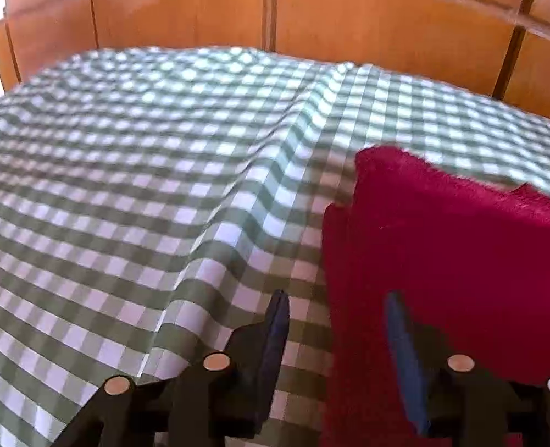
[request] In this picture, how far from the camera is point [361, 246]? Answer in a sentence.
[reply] From the viewpoint of this photo, point [361, 246] is 178 millimetres away.
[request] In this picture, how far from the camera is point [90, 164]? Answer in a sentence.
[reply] From the viewpoint of this photo, point [90, 164] is 298 millimetres away.
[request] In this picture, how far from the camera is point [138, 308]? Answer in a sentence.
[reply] From the viewpoint of this photo, point [138, 308] is 187 millimetres away.
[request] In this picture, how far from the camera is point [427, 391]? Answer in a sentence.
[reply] From the viewpoint of this photo, point [427, 391] is 68 millimetres away.
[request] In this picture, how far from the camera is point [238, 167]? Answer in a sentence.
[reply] From the viewpoint of this photo, point [238, 167] is 280 millimetres away.
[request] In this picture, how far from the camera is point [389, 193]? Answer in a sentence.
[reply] From the viewpoint of this photo, point [389, 193] is 194 millimetres away.
